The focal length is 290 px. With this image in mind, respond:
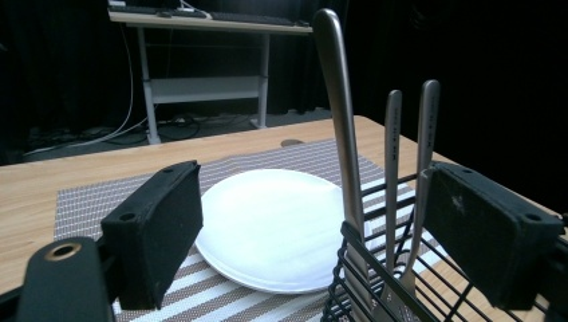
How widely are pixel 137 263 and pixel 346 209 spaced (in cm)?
11.4

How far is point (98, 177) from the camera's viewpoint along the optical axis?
0.393m

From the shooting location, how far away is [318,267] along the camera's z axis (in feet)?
0.947

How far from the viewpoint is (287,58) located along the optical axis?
7.404 feet

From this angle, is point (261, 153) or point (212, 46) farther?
point (212, 46)

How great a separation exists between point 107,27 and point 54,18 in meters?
0.235

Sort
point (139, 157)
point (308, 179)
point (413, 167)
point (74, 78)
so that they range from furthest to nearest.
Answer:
point (74, 78), point (413, 167), point (139, 157), point (308, 179)

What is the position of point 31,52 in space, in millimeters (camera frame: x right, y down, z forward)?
(-1322, -566, 1509)

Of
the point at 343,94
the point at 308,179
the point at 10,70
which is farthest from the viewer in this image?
the point at 10,70

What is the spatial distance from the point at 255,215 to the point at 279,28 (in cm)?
135.5

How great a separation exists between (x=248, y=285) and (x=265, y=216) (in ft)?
0.352

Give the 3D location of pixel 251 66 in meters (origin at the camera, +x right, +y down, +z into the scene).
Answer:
(-0.234, -0.666, 2.036)

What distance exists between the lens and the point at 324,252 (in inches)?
12.15

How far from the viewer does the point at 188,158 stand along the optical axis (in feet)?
1.501

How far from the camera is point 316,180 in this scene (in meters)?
0.408

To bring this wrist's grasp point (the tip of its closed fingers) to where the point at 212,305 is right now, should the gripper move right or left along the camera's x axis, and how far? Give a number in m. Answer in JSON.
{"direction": "left", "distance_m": 0.072}

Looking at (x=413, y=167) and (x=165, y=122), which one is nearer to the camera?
(x=413, y=167)

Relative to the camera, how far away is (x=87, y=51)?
5.287 feet

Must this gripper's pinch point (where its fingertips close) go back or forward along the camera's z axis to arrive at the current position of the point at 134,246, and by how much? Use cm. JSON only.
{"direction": "back", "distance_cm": 5.0}

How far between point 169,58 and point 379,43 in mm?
1231

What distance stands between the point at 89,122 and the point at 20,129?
352 mm

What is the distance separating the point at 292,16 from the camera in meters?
1.995

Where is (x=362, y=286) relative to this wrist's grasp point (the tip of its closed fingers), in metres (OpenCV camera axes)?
(0.035, 0.064, 0.051)

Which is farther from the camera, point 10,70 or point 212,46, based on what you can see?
point 212,46

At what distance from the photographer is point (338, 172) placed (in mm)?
466

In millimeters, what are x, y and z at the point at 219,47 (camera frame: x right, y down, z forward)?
(-424, -736, 1877)

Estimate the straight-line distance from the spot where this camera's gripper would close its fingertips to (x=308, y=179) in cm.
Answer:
29.9
